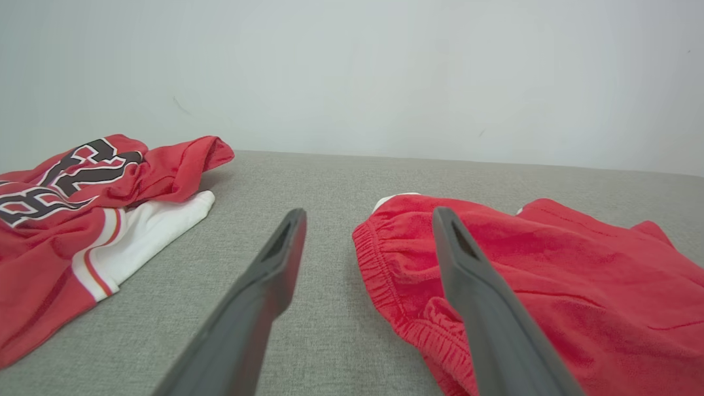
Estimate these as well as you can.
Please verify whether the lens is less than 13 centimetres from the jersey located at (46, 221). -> No
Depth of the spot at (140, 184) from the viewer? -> Roughly 27.0 centimetres
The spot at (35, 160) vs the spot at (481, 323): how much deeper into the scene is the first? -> Roughly 52.4 centimetres
